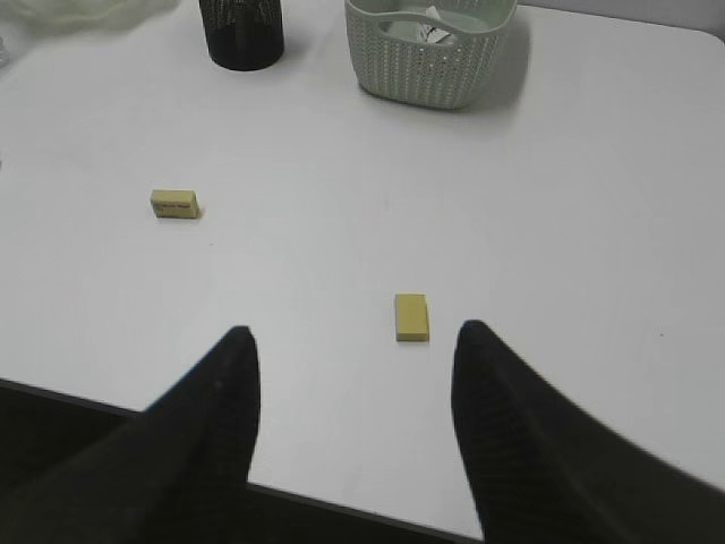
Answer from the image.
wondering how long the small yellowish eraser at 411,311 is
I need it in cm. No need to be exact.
3 centimetres

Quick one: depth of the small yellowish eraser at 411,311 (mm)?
376 millimetres

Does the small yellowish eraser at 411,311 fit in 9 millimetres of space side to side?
no

